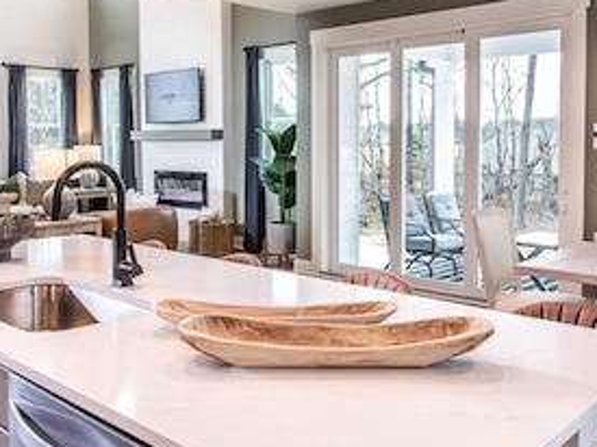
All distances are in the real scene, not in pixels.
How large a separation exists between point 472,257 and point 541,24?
184 cm

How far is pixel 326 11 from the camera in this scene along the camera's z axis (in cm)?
593

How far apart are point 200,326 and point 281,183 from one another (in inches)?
205

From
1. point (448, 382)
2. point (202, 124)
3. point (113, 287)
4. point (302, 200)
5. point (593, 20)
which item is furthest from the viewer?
point (202, 124)

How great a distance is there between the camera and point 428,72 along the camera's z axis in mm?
5316

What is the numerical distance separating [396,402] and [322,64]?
515cm

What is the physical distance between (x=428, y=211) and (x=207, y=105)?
3.33 m

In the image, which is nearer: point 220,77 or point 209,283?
point 209,283

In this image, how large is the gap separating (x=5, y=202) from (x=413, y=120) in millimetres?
4212

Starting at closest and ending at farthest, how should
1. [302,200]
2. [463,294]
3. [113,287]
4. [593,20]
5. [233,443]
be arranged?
[233,443], [113,287], [593,20], [463,294], [302,200]

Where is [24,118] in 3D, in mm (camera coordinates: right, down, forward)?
(-3761, -1483, 9131)

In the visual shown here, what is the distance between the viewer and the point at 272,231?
260 inches

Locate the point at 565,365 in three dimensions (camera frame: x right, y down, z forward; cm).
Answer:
(55, 29, 135)

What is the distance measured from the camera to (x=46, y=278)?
227cm

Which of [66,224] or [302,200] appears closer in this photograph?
[66,224]

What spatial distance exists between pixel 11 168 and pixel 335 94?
526cm

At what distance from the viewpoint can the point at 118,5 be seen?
30.3ft

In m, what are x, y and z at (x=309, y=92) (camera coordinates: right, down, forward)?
(0.11, -1.27, 6.15)

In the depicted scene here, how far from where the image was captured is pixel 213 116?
7.54m

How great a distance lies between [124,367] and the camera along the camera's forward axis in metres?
1.37

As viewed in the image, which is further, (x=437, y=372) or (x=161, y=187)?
(x=161, y=187)

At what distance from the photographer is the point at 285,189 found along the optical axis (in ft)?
21.7

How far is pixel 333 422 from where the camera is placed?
43.2 inches
